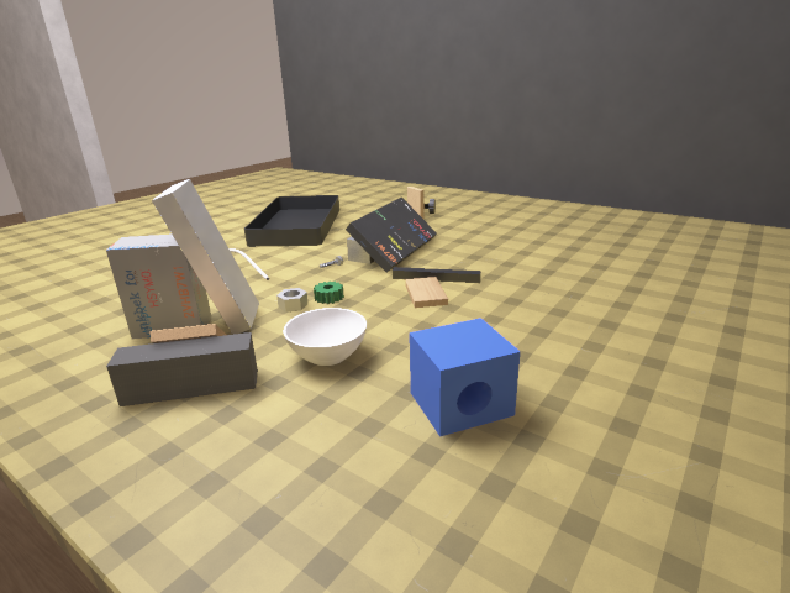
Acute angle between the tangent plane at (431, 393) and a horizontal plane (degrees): 90 degrees
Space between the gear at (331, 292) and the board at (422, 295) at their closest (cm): 8.3 centimeters
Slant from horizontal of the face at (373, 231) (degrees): 41 degrees
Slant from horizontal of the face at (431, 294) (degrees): 2 degrees
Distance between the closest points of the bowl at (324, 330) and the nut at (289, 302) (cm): 7.8 centimeters
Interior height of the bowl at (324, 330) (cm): 3.2 centimeters
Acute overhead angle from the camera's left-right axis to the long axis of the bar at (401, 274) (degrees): 11 degrees
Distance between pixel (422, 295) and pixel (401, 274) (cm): 8.0 centimeters
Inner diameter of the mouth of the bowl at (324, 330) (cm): 7.9 centimeters
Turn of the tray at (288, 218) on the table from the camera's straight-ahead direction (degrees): 3 degrees
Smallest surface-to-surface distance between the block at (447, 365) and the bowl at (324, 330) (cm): 6.6 centimeters
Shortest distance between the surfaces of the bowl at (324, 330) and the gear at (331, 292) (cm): 8.5 centimeters
